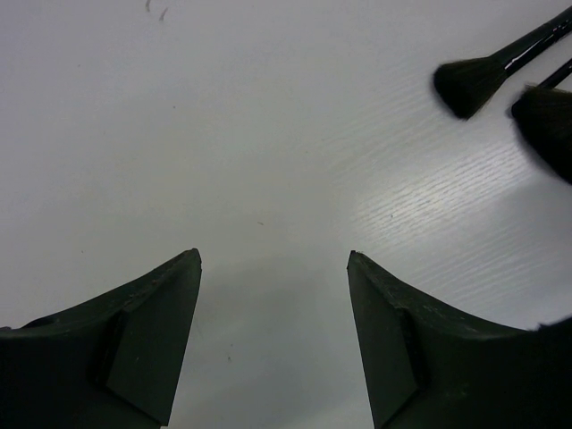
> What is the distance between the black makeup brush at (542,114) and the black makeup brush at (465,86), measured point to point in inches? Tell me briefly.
2.0 inches
